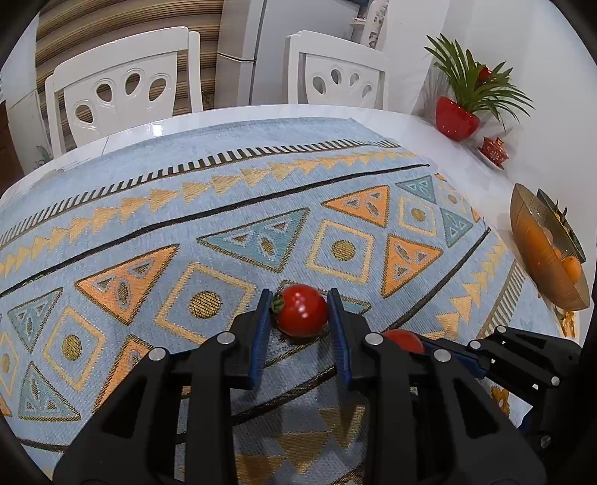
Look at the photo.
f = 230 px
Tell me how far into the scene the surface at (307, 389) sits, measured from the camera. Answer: I'd say 4.0 in.
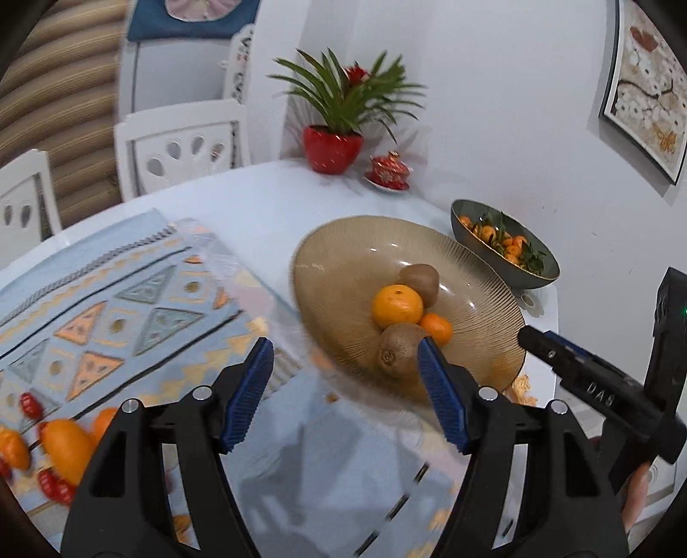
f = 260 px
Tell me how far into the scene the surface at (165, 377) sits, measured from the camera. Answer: I'd say 7.2 in.
